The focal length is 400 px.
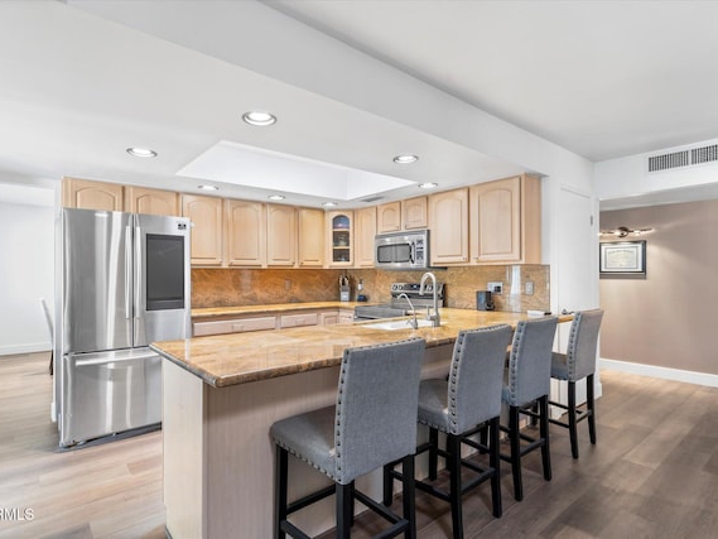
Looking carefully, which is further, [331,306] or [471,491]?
[331,306]

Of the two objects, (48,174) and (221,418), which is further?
(48,174)

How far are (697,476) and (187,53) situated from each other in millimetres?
3727

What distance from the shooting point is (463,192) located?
155 inches

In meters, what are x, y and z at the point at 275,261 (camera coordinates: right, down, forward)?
(-0.99, -0.09, 4.65)

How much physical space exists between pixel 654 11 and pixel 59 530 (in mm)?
3706

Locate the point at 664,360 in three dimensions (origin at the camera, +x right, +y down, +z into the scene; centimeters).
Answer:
(377, 112, 501)

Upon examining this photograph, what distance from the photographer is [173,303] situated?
3341 millimetres

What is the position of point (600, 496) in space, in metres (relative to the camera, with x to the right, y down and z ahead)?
(1.40, 1.32, 2.34)

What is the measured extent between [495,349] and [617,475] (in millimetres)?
1440

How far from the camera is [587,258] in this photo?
4052 mm

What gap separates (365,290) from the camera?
17.9 feet

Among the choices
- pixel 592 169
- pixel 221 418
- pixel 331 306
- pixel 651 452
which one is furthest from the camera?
pixel 331 306

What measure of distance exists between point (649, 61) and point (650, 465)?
254 cm

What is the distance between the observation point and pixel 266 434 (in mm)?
1777

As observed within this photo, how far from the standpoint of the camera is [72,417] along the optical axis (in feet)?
9.47

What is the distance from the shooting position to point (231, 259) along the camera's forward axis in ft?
14.1

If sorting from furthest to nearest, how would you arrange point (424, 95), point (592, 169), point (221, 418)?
point (592, 169) > point (424, 95) > point (221, 418)

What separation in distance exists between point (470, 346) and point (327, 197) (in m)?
2.91

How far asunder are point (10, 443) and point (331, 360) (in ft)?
9.65

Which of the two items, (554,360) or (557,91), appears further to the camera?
(554,360)

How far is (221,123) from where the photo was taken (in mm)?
2194

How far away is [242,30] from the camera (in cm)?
159
